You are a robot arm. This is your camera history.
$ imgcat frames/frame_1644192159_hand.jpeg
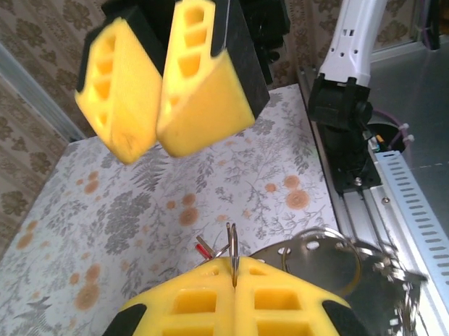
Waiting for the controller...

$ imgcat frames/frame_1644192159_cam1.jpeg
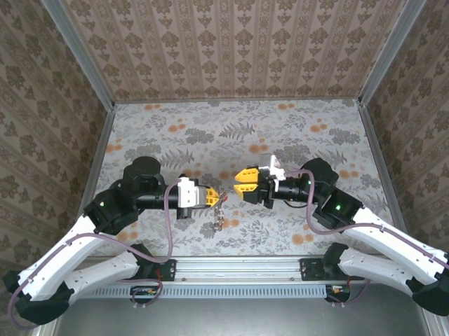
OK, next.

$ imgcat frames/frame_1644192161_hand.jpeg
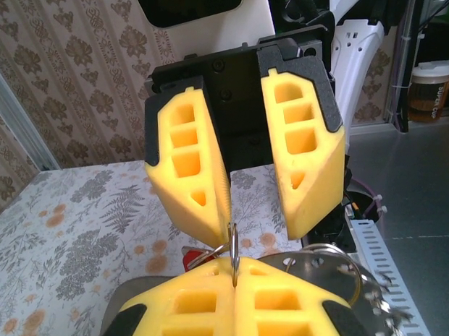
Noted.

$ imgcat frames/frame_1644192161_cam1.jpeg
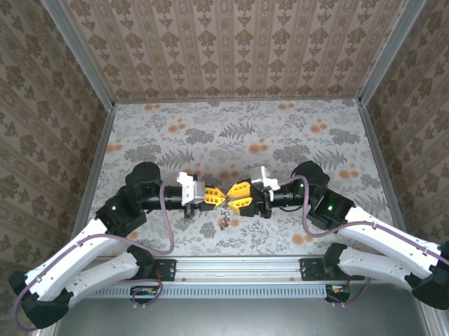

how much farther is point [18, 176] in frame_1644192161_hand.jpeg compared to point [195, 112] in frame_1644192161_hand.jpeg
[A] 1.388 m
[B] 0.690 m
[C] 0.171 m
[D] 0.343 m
[B]

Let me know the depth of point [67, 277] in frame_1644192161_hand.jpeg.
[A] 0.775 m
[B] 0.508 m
[B]

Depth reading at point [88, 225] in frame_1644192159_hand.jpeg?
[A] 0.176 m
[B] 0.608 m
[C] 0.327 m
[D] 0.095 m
[B]

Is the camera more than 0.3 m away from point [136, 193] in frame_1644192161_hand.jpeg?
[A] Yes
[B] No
[A]

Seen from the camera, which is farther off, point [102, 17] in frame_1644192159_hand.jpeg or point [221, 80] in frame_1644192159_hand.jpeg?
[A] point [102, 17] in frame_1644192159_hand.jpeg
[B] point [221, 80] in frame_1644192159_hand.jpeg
[A]

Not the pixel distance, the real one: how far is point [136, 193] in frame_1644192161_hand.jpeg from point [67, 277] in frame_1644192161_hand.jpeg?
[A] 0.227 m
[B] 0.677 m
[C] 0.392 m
[A]

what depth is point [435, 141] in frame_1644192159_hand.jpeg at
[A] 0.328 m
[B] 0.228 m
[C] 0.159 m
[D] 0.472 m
[D]

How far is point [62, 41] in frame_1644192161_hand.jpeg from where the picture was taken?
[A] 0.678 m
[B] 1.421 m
[A]

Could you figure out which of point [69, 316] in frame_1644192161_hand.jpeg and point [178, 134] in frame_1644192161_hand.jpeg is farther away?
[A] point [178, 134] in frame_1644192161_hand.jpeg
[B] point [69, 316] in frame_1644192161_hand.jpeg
[B]

